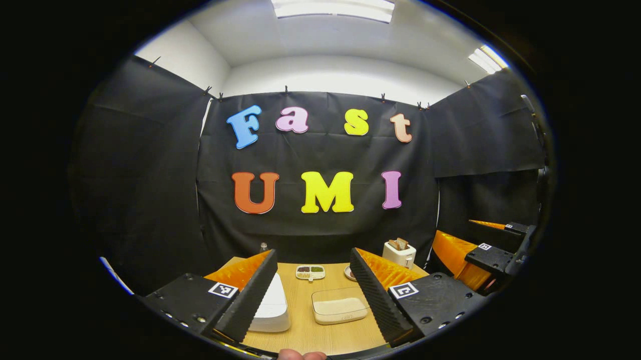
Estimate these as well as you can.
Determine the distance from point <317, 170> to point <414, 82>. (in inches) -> ~66.7 inches
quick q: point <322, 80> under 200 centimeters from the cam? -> Yes.
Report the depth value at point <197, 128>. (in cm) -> 81.3 centimeters from the camera.
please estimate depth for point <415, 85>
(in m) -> Maybe 1.255 meters.
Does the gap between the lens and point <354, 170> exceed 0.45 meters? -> Yes.
